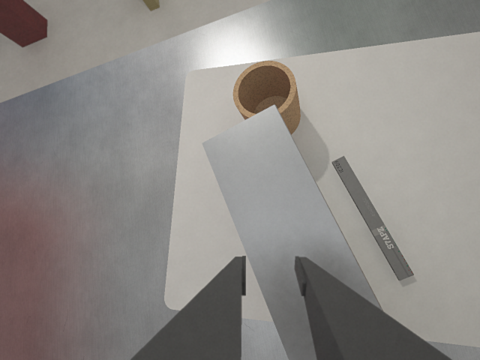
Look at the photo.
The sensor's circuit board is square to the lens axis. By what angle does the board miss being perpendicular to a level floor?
69°.
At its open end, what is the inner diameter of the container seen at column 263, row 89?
4.5cm.
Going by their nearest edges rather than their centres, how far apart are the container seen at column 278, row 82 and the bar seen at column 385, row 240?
4.9cm.
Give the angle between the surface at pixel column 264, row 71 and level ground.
90°.
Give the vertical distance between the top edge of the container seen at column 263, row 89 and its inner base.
5.2cm.
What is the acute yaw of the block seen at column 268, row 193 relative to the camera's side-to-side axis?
67°.
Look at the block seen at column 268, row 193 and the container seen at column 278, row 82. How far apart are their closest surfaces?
1.7cm.
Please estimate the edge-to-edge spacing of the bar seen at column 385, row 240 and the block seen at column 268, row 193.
2.8cm.
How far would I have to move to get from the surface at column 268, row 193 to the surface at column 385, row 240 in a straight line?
13.0cm.
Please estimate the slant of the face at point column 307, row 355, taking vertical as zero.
90°.
